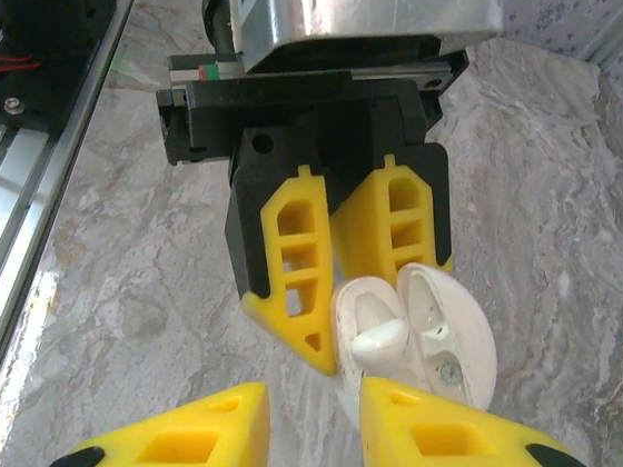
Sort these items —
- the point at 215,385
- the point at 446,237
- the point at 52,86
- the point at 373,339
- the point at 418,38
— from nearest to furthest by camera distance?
1. the point at 418,38
2. the point at 373,339
3. the point at 446,237
4. the point at 215,385
5. the point at 52,86

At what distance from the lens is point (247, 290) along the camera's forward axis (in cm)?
12.7

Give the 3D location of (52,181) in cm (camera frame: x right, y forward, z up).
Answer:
(-19.4, 32.4, 3.9)

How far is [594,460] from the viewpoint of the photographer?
12.82 inches

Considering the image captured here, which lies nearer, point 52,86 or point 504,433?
point 504,433

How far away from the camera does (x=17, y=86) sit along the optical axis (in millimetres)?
346

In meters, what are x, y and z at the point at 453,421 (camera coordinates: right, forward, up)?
(0.023, 0.071, -0.031)

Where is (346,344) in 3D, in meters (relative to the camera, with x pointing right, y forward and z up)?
(0.010, 0.122, -0.031)

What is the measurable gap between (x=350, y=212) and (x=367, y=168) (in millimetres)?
21

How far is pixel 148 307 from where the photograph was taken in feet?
0.962

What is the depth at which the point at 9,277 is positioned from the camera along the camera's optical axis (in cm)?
27.9

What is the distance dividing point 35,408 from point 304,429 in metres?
0.159

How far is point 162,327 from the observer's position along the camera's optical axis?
289 mm

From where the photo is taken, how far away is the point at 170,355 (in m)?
0.281

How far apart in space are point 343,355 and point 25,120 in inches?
13.27

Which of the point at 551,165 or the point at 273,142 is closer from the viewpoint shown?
the point at 273,142

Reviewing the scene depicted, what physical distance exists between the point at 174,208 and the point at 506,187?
0.348 meters

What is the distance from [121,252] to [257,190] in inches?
8.79

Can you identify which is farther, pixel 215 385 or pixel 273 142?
pixel 215 385

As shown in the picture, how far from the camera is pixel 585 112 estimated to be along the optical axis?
0.614m

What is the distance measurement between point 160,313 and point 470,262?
0.270 m

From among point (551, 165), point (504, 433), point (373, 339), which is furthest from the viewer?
point (551, 165)

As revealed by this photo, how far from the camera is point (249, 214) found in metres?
0.123
